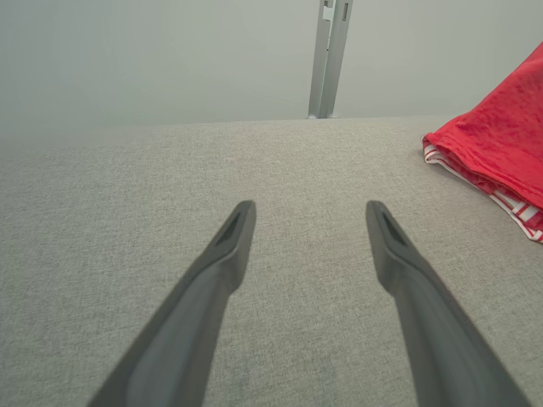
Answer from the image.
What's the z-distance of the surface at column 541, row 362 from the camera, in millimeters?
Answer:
About 160 mm.
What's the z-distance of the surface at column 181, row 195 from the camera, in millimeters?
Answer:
About 262 mm.
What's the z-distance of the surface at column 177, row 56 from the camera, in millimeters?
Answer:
About 581 mm.
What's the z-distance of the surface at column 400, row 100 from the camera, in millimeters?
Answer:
About 745 mm.
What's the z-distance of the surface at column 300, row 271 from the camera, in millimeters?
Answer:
About 203 mm.
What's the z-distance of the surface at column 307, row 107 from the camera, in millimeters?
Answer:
About 711 mm.
